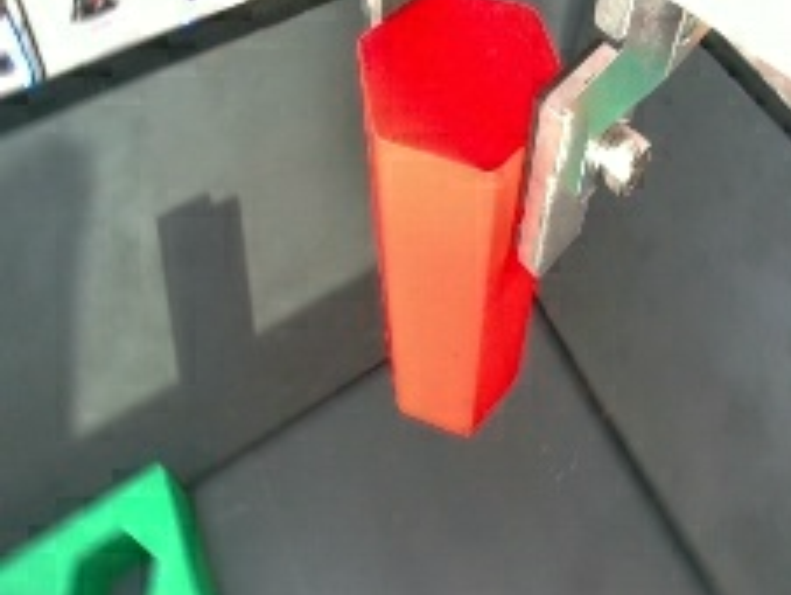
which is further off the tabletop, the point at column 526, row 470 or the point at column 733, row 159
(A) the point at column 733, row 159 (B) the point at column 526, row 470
A

